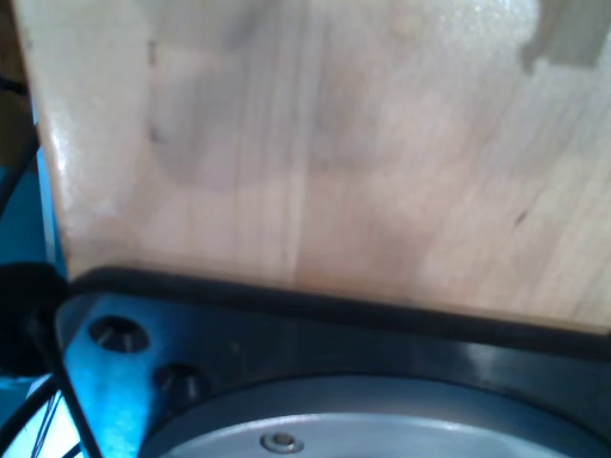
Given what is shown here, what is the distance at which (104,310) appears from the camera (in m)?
0.14

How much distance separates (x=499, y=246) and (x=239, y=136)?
0.158ft

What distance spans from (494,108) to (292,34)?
0.03m

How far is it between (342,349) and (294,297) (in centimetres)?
1.4

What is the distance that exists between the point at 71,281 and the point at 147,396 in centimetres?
3.3

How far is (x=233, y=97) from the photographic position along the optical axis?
4.30 inches

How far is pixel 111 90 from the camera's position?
0.362 feet

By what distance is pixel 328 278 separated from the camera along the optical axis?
13.5 cm

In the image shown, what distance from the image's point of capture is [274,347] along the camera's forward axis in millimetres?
141

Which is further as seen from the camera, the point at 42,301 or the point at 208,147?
the point at 42,301

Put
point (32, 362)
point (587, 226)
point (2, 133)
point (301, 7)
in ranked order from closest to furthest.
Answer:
point (301, 7) < point (587, 226) < point (32, 362) < point (2, 133)

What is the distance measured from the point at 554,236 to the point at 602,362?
30mm

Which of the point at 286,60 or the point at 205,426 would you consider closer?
the point at 286,60

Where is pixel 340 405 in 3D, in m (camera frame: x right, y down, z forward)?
(0.006, 0.032, 0.132)

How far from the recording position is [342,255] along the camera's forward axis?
0.13 meters

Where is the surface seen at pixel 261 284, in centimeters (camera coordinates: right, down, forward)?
(-0.8, 1.0, 13.7)

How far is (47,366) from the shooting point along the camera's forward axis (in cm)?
15.1

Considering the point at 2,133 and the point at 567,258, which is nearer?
the point at 567,258

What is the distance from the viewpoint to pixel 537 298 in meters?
0.13

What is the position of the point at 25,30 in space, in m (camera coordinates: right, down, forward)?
(-0.040, -0.029, 0.105)

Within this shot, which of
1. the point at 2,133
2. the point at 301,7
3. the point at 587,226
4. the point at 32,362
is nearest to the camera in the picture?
the point at 301,7

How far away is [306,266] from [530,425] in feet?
0.16

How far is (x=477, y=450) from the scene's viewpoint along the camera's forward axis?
0.451 feet
